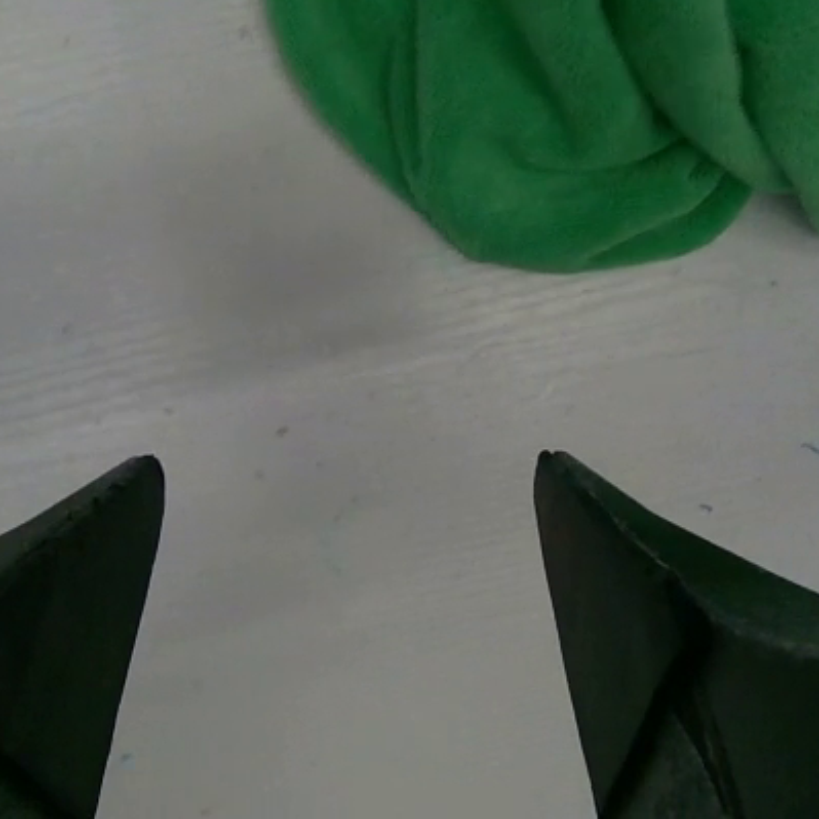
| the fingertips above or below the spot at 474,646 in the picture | above |
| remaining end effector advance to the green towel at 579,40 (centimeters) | 8 |
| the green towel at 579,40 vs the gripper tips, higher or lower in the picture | higher |
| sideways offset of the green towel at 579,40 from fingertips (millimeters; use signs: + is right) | 47 |
